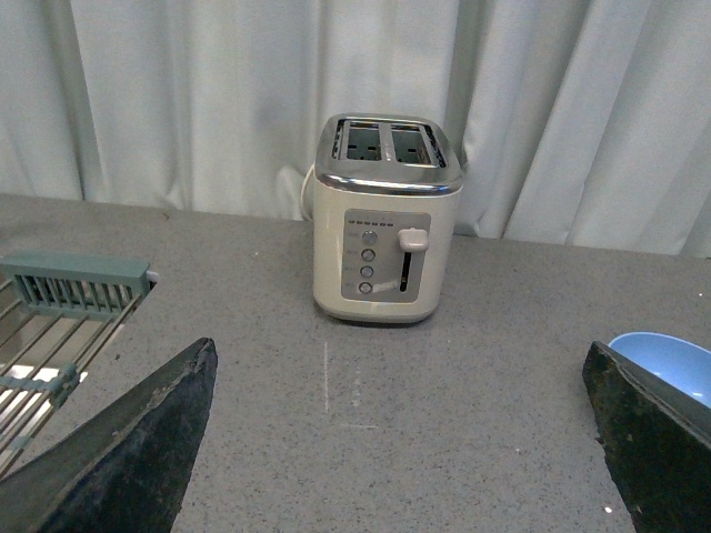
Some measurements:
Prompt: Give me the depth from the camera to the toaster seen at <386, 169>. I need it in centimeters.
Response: 43.0

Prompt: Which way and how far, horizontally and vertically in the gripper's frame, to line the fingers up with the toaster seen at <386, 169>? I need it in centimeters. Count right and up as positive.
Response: 2.0, -6.1

